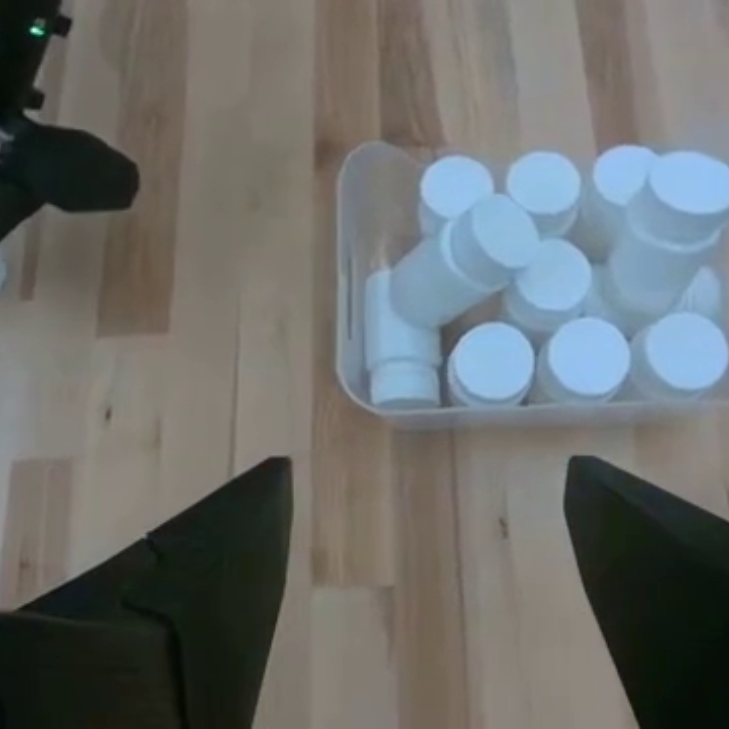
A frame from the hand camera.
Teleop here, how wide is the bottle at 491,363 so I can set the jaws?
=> Approximately 3.7 centimetres
